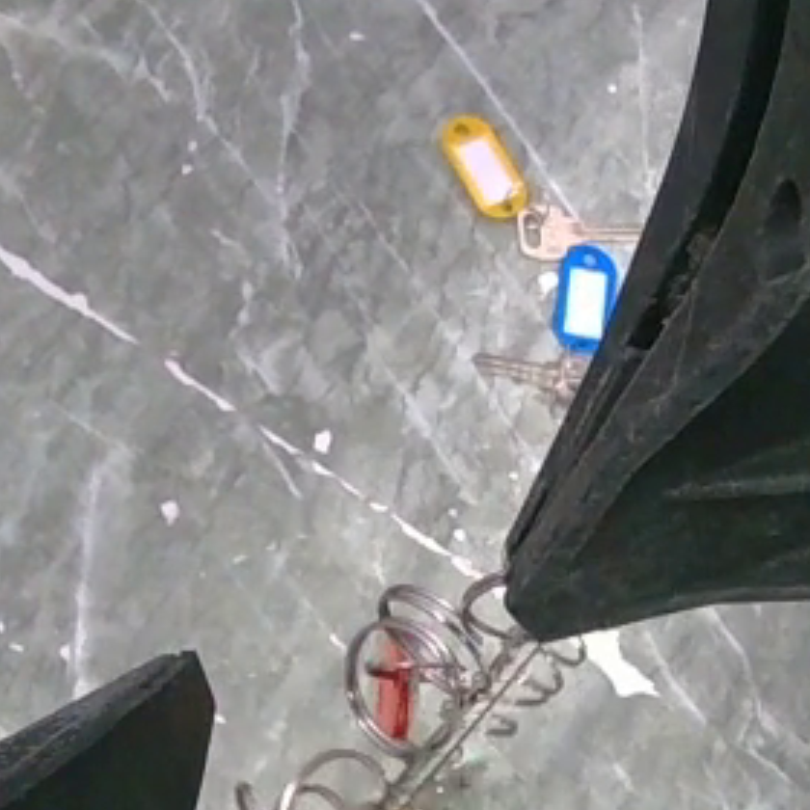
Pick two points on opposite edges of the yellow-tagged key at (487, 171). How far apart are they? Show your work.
Real size ≈ 4.9 cm
Edges: (454, 117), (514, 216)
Apparent size = √((514 − 454)² + (216 − 117)²) = 116 px
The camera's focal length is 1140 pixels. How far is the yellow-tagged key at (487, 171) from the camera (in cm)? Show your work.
Distance = focal length × real size ÷ apparent size = 1140 × 4.9 ÷ 116 = 48.2 cm
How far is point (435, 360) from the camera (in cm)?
43.2
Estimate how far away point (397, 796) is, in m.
0.39
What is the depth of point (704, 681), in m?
0.42
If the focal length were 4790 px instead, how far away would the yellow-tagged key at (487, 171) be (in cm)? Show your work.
Distance = focal length × real size ÷ apparent size = 4790 × 4.9 ÷ 116 = 202.3 cm
